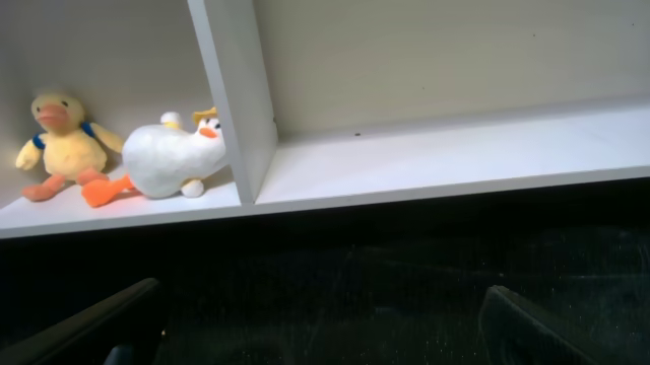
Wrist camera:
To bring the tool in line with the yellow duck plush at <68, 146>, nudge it left.
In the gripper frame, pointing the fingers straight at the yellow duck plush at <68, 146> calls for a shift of 311mm to the left and 72mm down.
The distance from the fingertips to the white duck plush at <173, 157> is 279mm.
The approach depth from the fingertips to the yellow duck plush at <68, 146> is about 292mm.
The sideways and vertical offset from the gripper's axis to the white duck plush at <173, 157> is 153mm to the left and 57mm down.
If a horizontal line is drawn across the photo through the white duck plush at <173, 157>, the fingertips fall below it.
